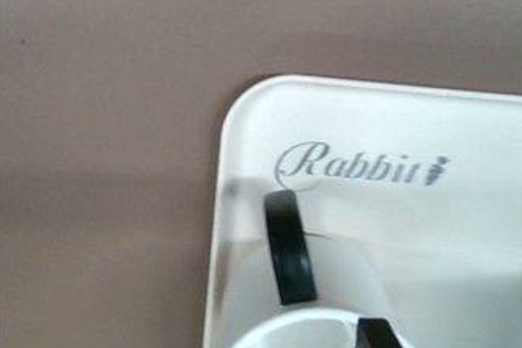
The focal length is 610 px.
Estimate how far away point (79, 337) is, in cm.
34.9
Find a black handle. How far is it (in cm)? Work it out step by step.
Position in the image: (293, 249)
Edges: (276, 193), (300, 302)
Size in the image = √((300 - 276)² + (302 - 193)²) = 112 px
Actual size ≈ 4.8 cm
Depth = focal length × actual size / size in the image = 610 × 4.8 / 112 = 26.1 cm
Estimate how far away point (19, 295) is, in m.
0.34
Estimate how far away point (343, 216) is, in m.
0.32
